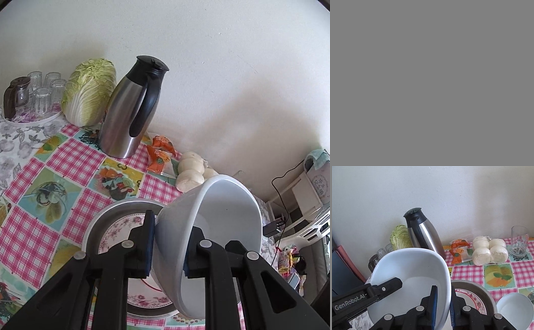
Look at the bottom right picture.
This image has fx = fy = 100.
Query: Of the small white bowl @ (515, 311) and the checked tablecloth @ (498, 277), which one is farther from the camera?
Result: checked tablecloth
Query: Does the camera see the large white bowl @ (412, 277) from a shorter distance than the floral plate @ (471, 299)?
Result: Yes.
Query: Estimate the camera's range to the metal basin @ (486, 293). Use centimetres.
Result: 22.3
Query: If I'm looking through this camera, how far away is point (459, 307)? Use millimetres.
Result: 75
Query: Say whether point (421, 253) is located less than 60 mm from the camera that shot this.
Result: No.
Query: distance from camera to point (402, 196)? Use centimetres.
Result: 52.2
